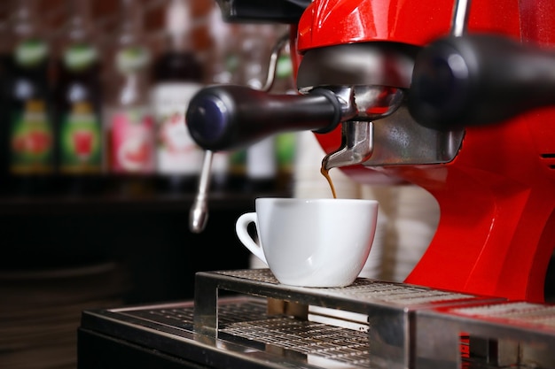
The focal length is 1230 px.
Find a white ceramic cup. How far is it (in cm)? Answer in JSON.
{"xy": [311, 238], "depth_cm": 91.8}
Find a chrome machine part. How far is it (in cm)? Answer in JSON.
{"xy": [207, 165], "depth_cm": 103.4}
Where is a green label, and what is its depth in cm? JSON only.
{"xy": [31, 140], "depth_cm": 167.7}
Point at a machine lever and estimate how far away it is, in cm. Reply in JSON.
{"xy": [257, 115], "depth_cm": 79.8}
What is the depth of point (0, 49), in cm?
177.7
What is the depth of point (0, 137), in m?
1.677
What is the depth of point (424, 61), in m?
0.759
